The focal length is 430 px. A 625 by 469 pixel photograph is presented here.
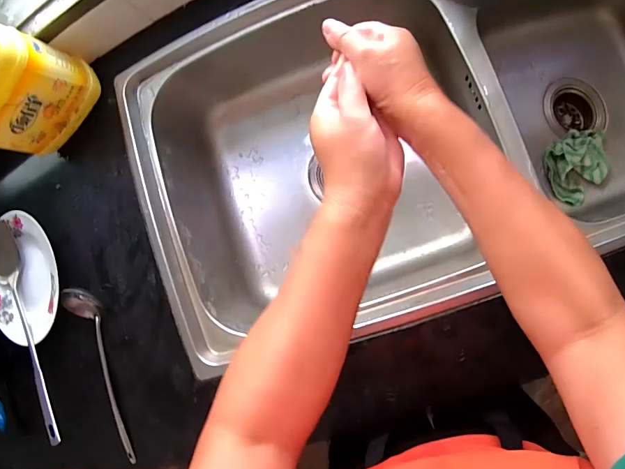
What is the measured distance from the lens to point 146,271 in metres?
0.519

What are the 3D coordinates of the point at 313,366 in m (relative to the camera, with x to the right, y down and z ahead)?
(0.000, 0.092, 0.291)

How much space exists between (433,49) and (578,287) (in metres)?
0.441

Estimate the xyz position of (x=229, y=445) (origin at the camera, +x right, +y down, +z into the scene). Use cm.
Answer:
(-5.7, 13.9, 25.7)

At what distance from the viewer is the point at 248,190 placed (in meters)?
0.694

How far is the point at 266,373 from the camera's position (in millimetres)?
281

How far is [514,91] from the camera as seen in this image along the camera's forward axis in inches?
22.58

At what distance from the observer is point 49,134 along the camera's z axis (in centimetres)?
49.6

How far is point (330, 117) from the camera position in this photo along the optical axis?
0.310 m

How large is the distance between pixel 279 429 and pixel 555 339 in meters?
0.202

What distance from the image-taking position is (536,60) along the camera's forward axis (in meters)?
0.557

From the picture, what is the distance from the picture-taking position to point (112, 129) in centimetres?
53.2

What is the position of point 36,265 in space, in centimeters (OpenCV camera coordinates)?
(-41.4, 3.9, 54.7)

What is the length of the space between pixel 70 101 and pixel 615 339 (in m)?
0.618

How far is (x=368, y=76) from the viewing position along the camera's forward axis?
301 millimetres
